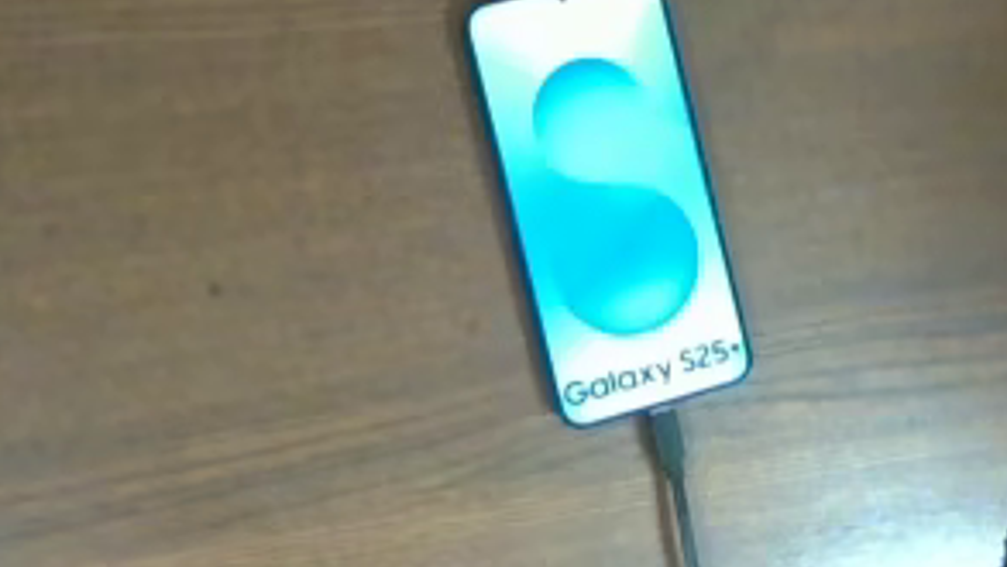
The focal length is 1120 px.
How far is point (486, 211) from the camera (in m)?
0.409
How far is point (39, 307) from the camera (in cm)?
38.2
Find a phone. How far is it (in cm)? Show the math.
Position in the image: (572, 46)
Edges: (512, 219), (706, 172)
Apparent span = √((706 - 512)² + (219 - 172)²) = 200 px
Real span ≈ 7.4 cm
Distance = focal length · real span / apparent span = 1120 · 7.4 / 200 = 41.4 cm
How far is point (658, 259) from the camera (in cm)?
41.0
